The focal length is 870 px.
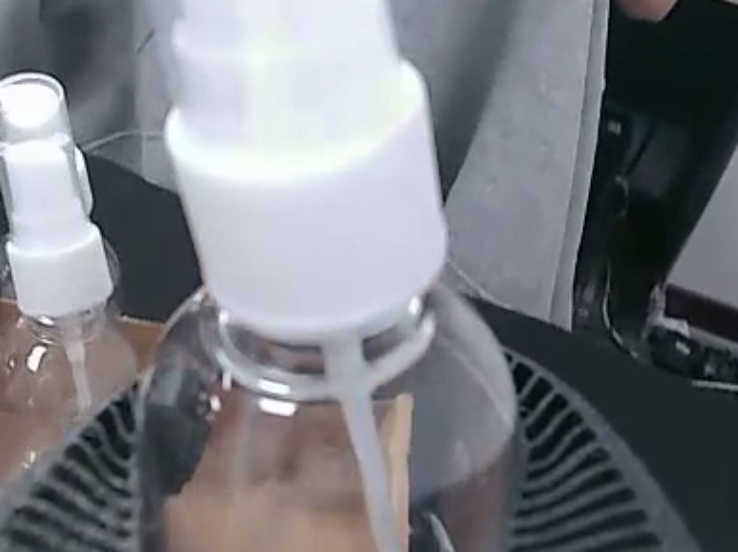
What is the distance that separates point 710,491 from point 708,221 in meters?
1.00

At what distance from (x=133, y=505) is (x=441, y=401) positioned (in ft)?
0.11

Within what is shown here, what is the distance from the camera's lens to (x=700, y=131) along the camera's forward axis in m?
1.14

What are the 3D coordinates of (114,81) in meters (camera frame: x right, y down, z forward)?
(-0.162, -0.124, 0.543)

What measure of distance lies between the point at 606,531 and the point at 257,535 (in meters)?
0.04

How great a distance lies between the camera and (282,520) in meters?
0.09

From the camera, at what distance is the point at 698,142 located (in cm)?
114.5

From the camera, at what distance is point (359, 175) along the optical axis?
7.4 centimetres

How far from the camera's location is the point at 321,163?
0.07 metres

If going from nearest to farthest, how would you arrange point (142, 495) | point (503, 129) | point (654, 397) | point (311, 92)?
point (311, 92) → point (142, 495) → point (654, 397) → point (503, 129)

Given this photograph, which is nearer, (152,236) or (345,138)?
(345,138)

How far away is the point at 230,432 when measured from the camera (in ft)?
0.29

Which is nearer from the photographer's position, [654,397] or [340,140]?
[340,140]

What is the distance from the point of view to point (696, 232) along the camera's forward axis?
127.6cm

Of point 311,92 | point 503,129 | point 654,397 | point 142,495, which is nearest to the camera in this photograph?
point 311,92

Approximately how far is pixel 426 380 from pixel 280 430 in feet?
0.05

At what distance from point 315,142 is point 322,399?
26 millimetres

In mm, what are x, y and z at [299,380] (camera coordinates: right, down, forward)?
(-7, 10, 84)

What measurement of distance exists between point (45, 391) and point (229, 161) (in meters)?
0.17

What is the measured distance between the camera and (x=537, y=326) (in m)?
0.41

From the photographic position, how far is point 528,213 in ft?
1.70

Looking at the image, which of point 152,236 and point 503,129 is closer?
point 152,236

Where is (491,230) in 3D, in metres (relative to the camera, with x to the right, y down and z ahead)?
(0.074, -0.027, 0.525)
